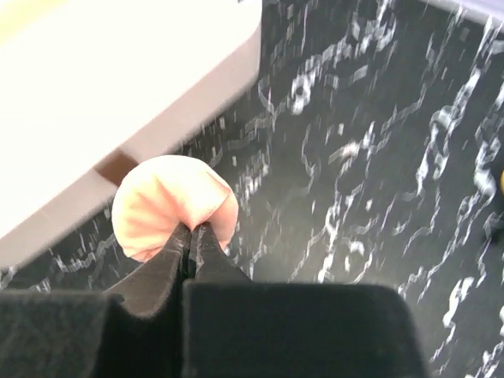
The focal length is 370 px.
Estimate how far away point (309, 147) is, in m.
0.42
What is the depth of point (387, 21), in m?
0.44
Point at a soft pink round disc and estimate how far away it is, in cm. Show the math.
Position in the image: (170, 201)
Opposite edges: (112, 216), (234, 194)
Apparent size = sqrt((234 - 112)^2 + (216 - 194)^2) = 124 px
Actual size: about 4.8 cm
Depth = focal length * actual size / apparent size = 370 * 4.8 / 124 = 14.3 cm
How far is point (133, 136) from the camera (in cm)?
22.3
